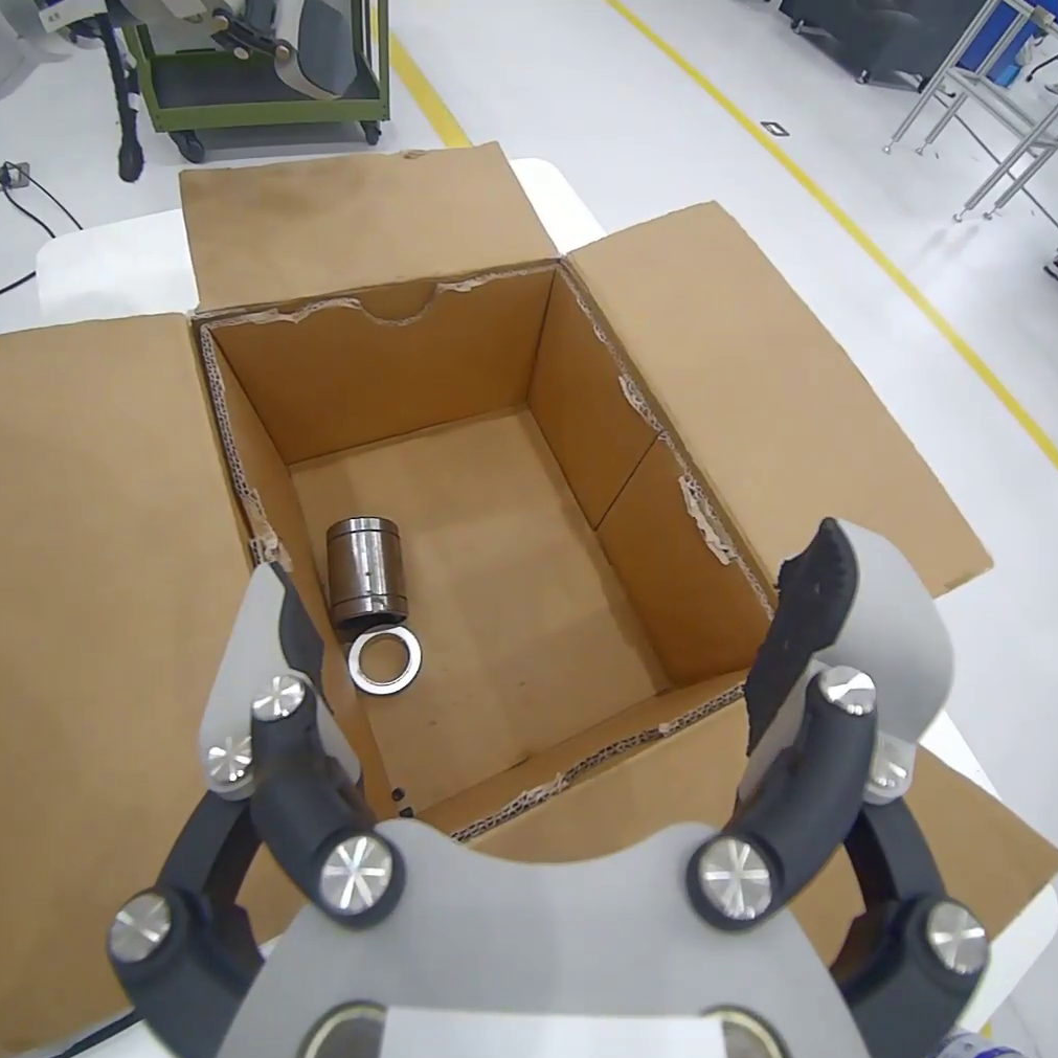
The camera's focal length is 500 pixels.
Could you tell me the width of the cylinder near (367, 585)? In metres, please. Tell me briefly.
The real width of the cylinder near (367, 585) is roughly 0.049 metres.
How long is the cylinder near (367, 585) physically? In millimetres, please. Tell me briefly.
From one end to the other, the cylinder near (367, 585) is roughly 81 millimetres.
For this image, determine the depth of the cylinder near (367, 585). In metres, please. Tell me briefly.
In this image, the depth of the cylinder near (367, 585) is roughly 0.338 metres.
